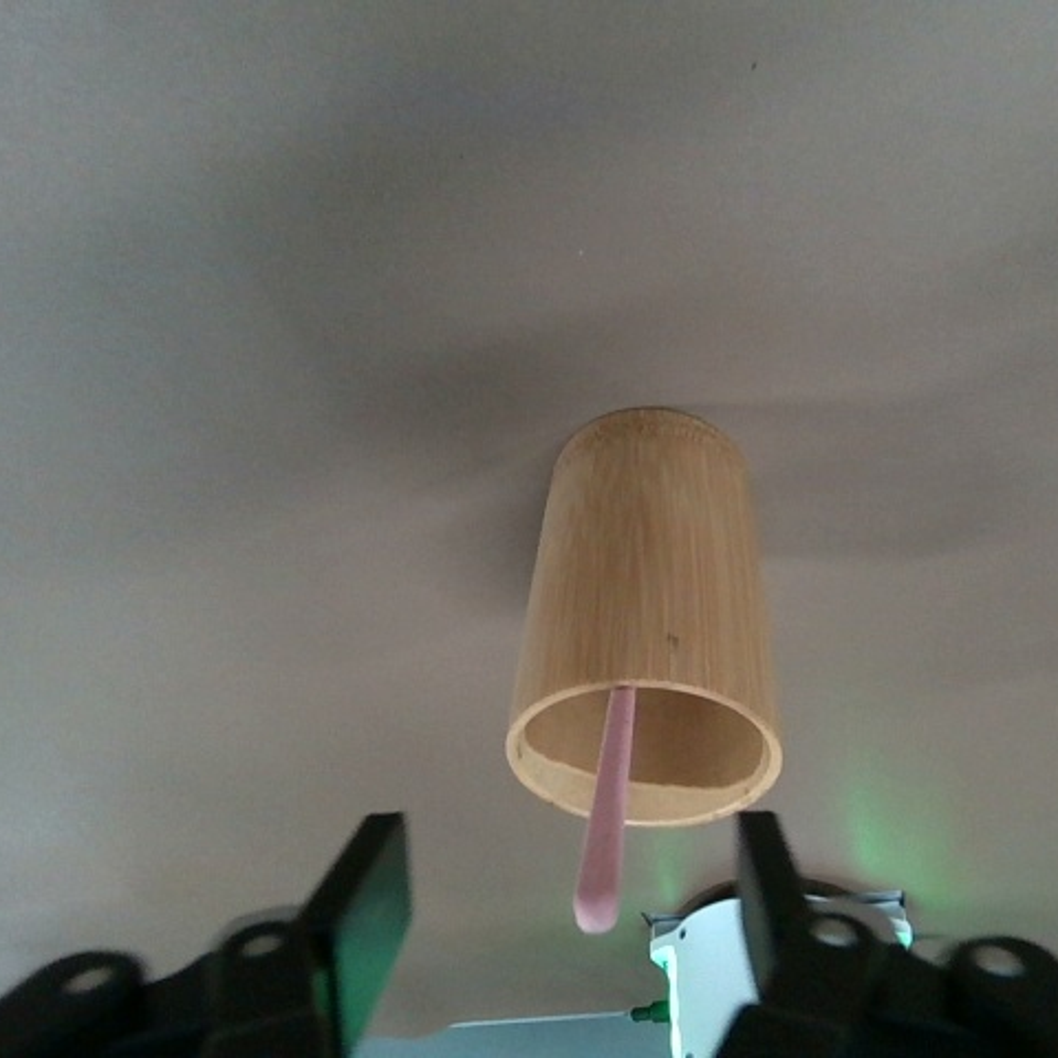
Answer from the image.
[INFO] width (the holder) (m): 0.081
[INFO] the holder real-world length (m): 0.150
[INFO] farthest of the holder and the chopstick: holder
